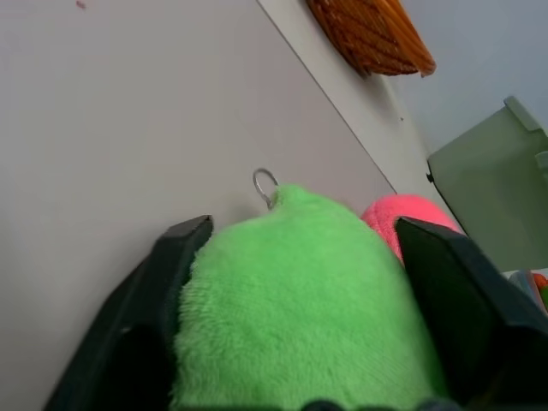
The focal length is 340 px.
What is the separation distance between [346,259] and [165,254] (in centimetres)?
4.1

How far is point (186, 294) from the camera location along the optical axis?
0.069 m

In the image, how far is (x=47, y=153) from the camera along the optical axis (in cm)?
8.1

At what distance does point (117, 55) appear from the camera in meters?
0.111

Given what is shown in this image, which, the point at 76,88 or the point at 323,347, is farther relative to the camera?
the point at 76,88

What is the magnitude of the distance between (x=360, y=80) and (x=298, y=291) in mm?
366

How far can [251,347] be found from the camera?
0.198 feet

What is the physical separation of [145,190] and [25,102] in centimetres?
3.5

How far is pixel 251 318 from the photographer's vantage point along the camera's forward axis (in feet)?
0.207

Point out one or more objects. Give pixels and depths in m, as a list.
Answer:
- toy (300, 299): 0.067 m

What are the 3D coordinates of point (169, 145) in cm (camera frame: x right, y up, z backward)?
(-3.5, 2.1, -11.3)

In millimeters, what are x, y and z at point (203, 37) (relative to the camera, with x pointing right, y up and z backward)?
(-33, 80, -157)

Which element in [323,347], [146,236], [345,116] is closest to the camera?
[323,347]

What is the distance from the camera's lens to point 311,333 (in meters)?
0.063

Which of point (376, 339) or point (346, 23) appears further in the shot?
point (346, 23)

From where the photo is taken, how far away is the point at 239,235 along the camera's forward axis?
3.18 inches

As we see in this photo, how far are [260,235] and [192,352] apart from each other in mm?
30

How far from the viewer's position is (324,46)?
31.9 centimetres
